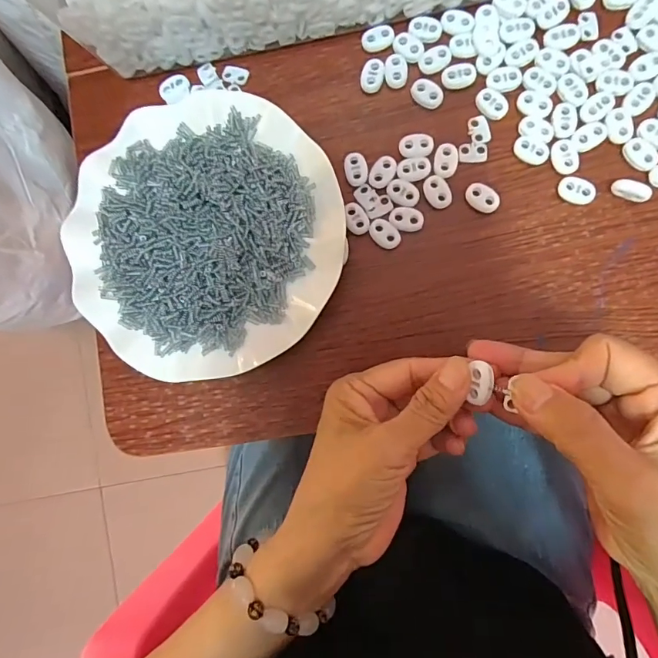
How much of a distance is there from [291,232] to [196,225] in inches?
2.64

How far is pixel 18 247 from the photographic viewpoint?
55.5cm

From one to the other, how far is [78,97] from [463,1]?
28.4 centimetres

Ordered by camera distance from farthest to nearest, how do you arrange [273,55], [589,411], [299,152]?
[273,55] → [299,152] → [589,411]

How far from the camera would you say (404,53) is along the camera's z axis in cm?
30.3

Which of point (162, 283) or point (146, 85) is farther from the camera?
point (146, 85)

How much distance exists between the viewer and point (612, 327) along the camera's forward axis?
0.28 meters

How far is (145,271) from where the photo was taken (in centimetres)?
29.8

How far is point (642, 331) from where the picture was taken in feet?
0.92

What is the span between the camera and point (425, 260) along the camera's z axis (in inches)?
11.70

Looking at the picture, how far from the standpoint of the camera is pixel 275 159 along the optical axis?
0.961ft

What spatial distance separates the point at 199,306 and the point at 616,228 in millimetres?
276

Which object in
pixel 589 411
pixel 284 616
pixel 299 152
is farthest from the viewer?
pixel 299 152

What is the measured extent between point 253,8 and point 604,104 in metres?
0.23

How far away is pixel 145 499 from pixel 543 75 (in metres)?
1.03

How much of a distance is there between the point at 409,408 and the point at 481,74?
9.23 inches

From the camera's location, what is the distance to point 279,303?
29.3 cm

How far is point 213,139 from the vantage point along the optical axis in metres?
0.30

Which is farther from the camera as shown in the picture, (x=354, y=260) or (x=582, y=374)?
(x=354, y=260)

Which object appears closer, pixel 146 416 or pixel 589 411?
pixel 589 411

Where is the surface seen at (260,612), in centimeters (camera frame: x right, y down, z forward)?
(-3.3, 13.8, 21.6)

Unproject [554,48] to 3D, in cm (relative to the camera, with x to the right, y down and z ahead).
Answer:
(14.8, -18.4, 29.2)

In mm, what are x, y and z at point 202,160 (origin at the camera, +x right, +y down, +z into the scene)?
(-85, -113, 298)
